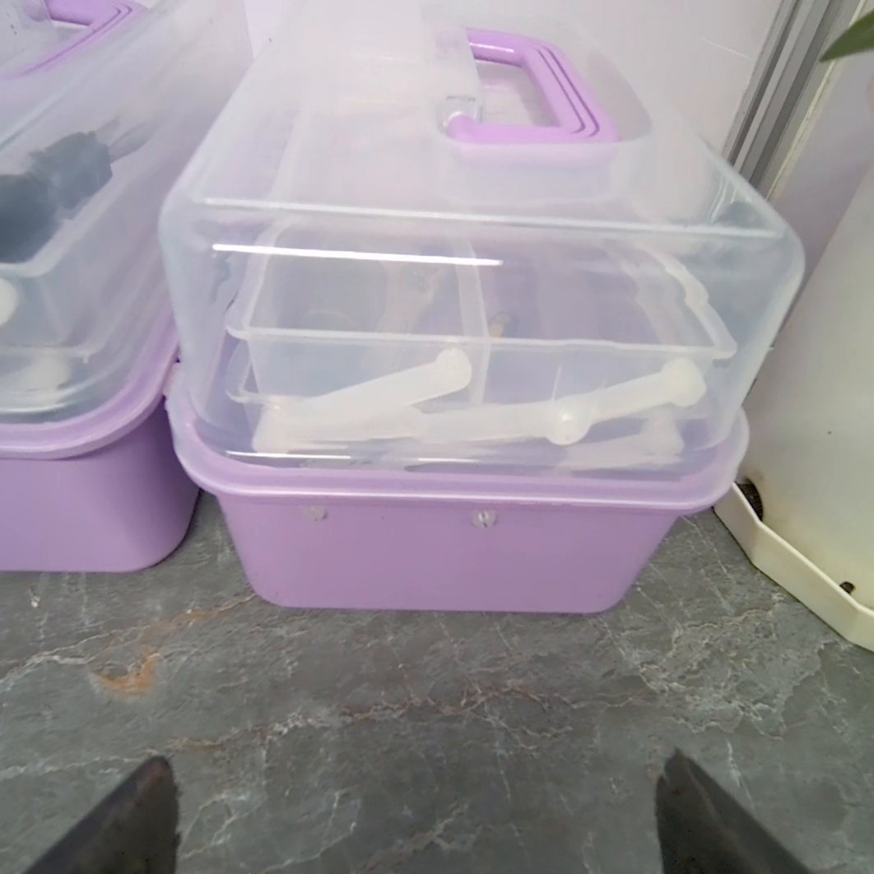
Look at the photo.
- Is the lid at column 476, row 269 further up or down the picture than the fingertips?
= Up.
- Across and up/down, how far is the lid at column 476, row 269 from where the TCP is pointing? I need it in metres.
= 0.01 right / 0.07 up
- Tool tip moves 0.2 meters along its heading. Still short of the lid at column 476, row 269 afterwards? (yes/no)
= No.
